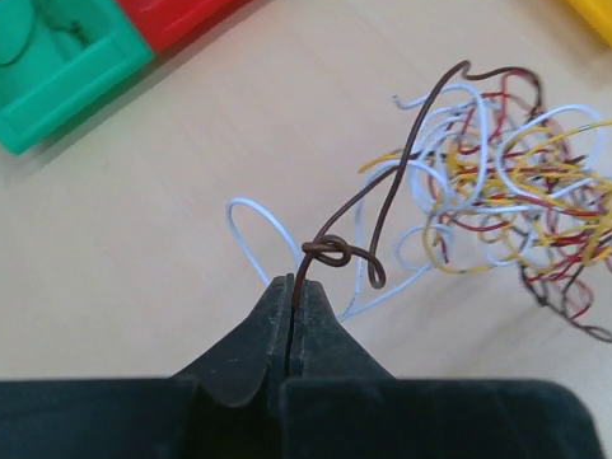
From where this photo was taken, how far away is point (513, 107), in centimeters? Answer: 32.5
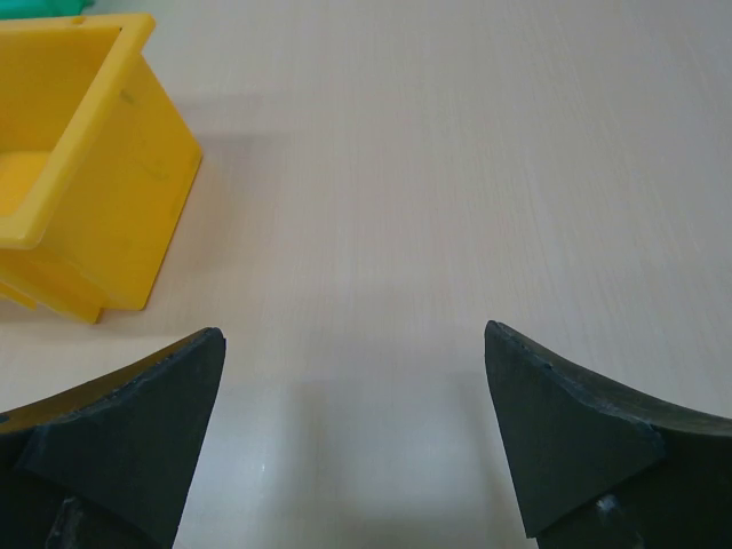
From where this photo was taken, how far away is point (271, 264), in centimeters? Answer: 22.4
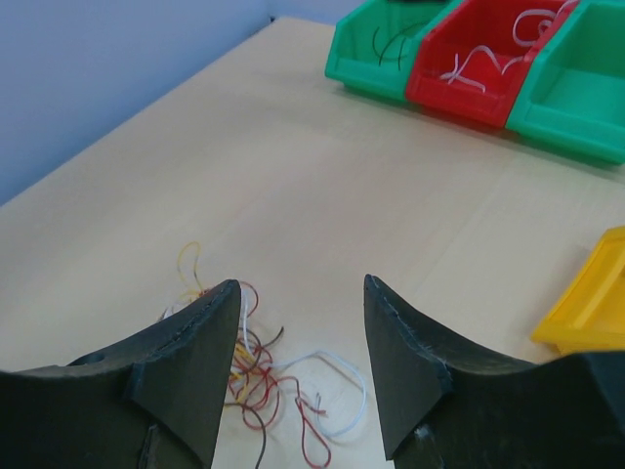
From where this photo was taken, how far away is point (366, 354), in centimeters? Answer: 30.4
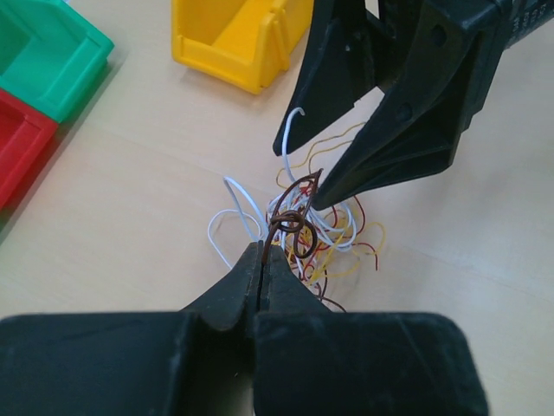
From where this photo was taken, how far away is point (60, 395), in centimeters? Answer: 2.9
